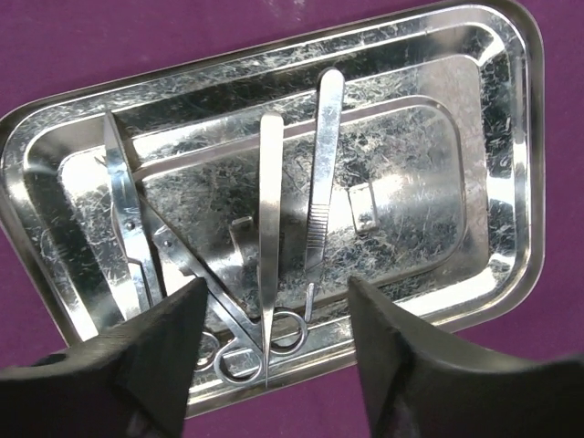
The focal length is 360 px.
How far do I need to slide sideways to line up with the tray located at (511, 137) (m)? Right by 0.118 m
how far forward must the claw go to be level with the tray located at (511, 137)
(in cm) About 7.2 cm
